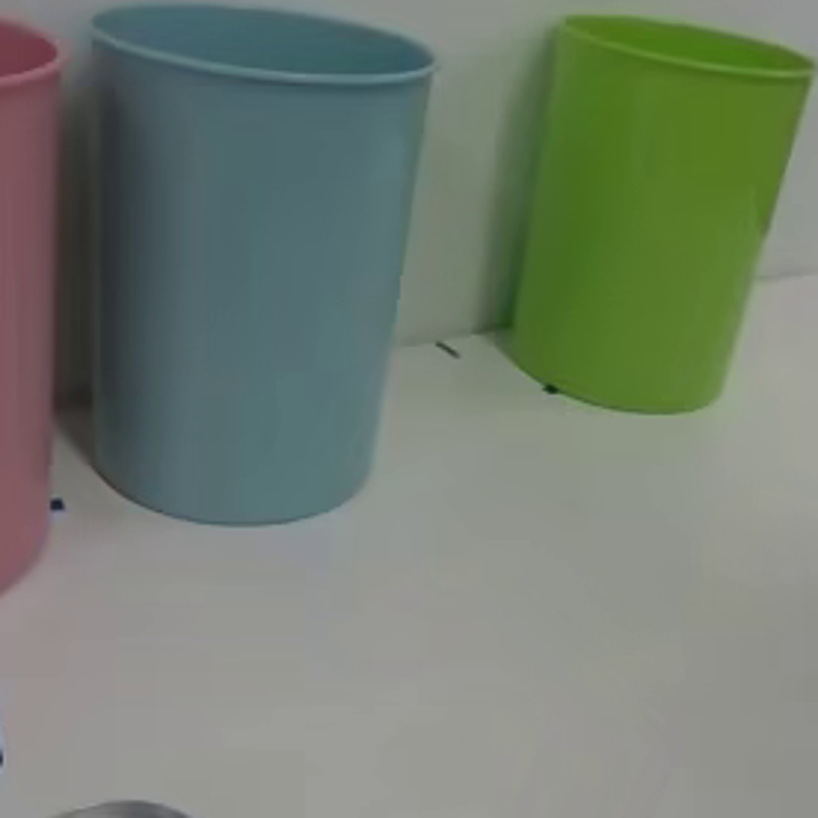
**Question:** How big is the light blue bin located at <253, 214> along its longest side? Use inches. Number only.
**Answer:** 10.5

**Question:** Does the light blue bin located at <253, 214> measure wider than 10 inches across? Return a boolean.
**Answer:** false

